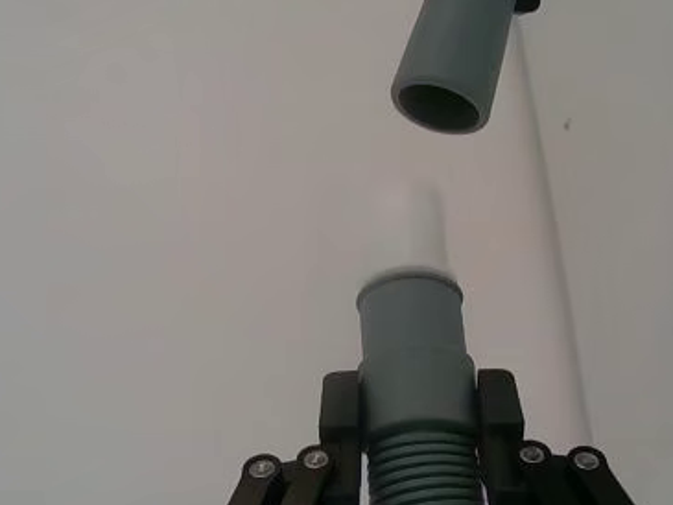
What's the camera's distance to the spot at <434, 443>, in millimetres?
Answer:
146 millimetres
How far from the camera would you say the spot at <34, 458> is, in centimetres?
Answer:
34.0 centimetres
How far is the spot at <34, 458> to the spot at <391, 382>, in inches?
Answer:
9.8 inches
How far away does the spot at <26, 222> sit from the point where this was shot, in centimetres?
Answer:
38.2 centimetres
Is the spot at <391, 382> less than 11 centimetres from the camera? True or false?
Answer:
false
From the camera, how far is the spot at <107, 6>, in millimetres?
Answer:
434 millimetres
